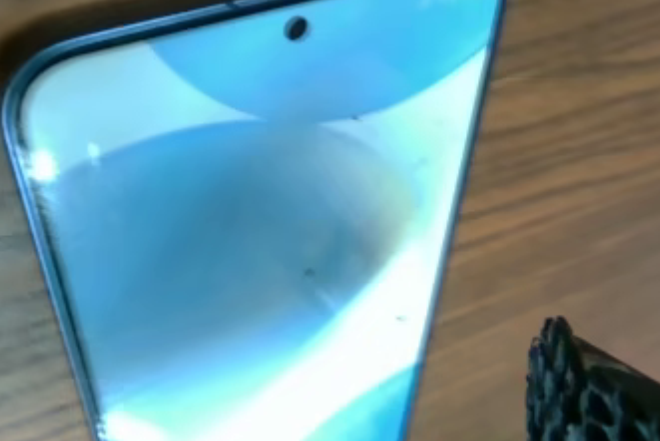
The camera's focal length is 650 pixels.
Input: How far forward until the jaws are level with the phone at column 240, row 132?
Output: 1.1 cm.
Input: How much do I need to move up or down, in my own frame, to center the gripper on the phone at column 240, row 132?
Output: Up by 3.2 cm.
